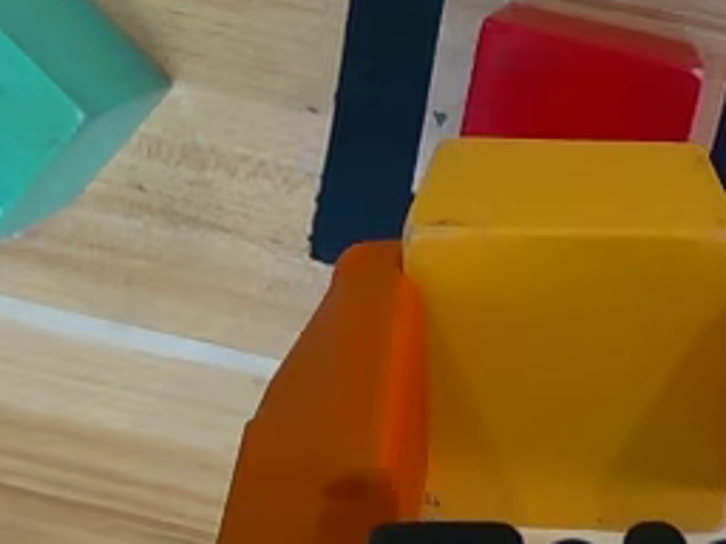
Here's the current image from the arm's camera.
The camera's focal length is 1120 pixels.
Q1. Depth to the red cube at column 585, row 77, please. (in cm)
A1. 18.8cm

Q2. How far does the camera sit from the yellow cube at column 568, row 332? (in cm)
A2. 13.3cm

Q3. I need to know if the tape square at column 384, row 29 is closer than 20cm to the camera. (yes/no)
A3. no

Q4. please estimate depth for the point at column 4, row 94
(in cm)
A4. 21.8cm

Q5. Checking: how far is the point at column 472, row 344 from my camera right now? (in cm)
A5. 13.6cm

